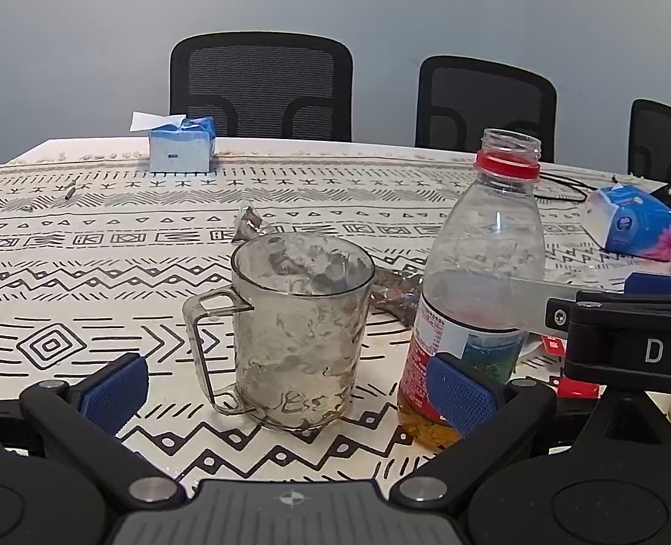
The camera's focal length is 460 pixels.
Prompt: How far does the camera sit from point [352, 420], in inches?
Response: 10.5 inches

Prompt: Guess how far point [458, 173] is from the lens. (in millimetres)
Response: 852 millimetres

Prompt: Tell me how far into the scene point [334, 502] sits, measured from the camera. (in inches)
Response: 2.4 inches

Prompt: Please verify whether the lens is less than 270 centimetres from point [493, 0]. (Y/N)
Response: Y

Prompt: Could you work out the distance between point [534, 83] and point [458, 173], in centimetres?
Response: 62.6 centimetres

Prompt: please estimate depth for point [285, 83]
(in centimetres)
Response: 104.4 centimetres

